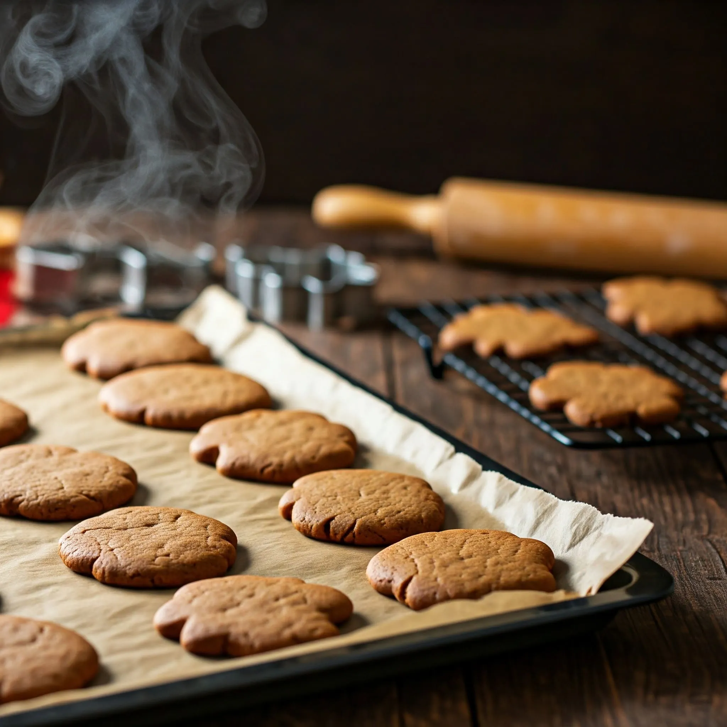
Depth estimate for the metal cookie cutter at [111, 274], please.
about 852 millimetres
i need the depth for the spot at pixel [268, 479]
about 608 millimetres
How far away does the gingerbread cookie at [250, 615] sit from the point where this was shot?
about 519 millimetres
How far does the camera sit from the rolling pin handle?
about 937 millimetres
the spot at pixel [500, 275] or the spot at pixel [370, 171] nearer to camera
the spot at pixel [500, 275]
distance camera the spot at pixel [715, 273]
about 858 millimetres
